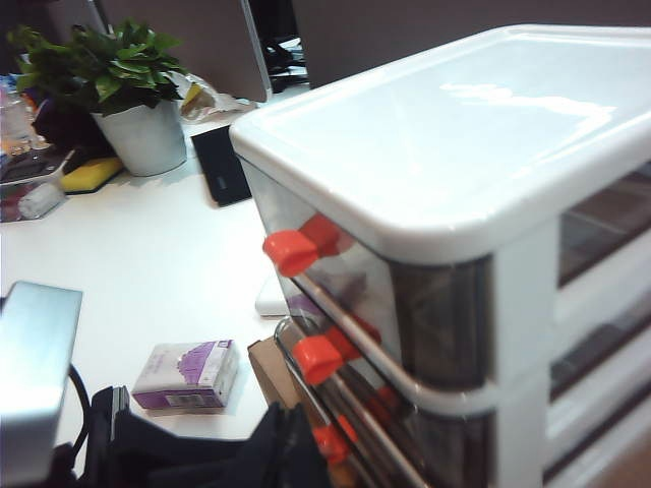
You're looking through the wrist camera. How would you move to aim straight at the drawer seen at (x=437, y=123)?
[1] 0.040 meters to the right and 0.039 meters up
[2] 0.040 meters to the right and 0.039 meters down
[3] 0.040 meters to the left and 0.039 meters up
[4] 0.040 meters to the left and 0.039 meters down
[1]
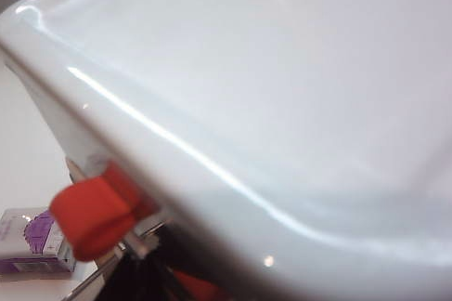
You're looking through the wrist camera. How would you move to aim straight at the red handle?
0.008 meters to the left and 0.019 meters up
